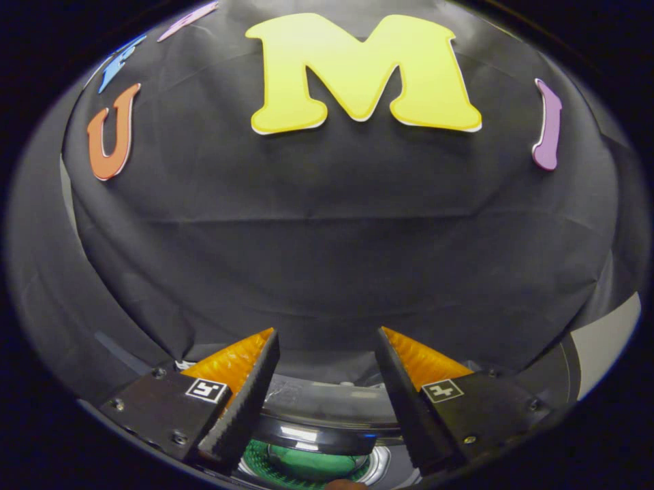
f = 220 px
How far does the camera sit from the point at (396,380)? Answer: 8.7 cm
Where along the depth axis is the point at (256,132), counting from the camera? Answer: 30.0 cm
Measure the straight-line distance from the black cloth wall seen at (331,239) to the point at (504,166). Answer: 38.7 cm
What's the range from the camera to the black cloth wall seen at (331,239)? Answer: 41.1 cm
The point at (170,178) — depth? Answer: 35.6 cm
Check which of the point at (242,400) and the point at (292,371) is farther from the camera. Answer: the point at (292,371)
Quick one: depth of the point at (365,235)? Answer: 40.0 cm
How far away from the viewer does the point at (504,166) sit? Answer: 28.4 cm
